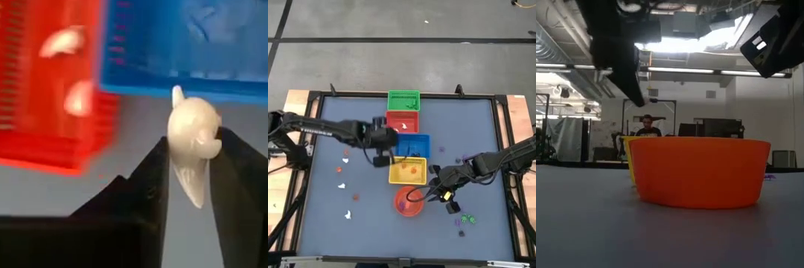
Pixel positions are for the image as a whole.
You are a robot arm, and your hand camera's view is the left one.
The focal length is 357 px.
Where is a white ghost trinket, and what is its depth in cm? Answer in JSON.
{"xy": [192, 140], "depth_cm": 10.8}
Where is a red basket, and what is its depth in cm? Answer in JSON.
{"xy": [29, 39], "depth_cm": 29.4}
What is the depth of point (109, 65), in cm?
21.3
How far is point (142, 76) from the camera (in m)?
0.242
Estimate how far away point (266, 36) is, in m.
0.225
